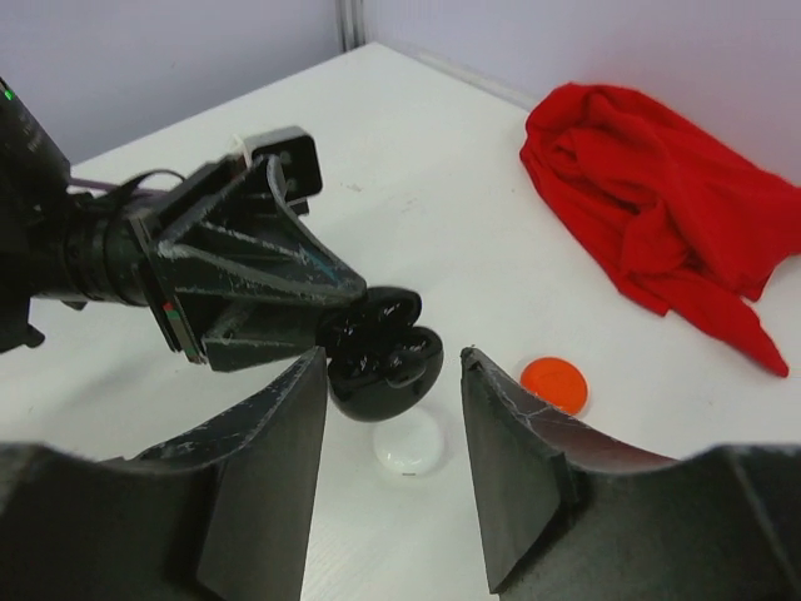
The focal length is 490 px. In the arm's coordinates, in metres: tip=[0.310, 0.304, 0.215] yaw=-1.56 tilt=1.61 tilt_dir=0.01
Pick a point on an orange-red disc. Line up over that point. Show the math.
Orange-red disc: pixel (552, 378)
Spot straight below the gripper: (398, 544)
Gap right in the image ≈ 0.113 m
Gap up in the image ≈ 0.108 m
Image right, in the arm's axes = (cos(yaw), sin(yaw)) = (cos(-1.56), sin(-1.56)) = (0.011, -1.000)
Image up, in the arm's axes = (-sin(yaw), cos(yaw)) = (1.000, 0.011)
Move = gap right × image right + gap up × image up = 0.113 × (0.011, -1.000) + 0.108 × (1.000, 0.011) = (0.109, -0.112) m
Goal = tip + move = (0.310, 0.304) + (0.109, -0.112) = (0.419, 0.192) m
Distance to move = √(0.109² + (-0.112)²) = 0.156 m
Lined up to begin with (within 0.02 m)? 0.156 ≥ 0.02, so no
